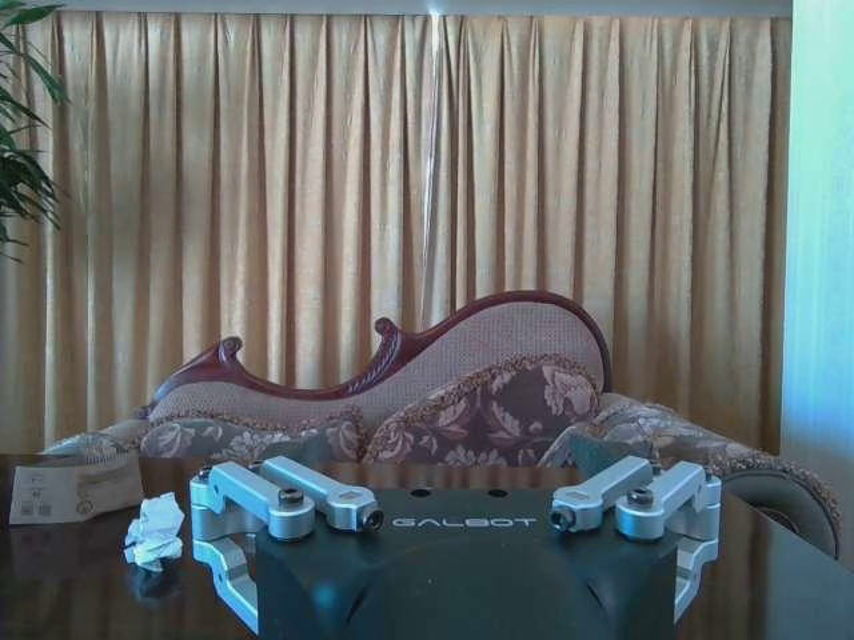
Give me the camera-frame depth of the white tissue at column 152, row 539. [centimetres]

41.7 cm

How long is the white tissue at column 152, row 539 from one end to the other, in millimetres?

61 mm

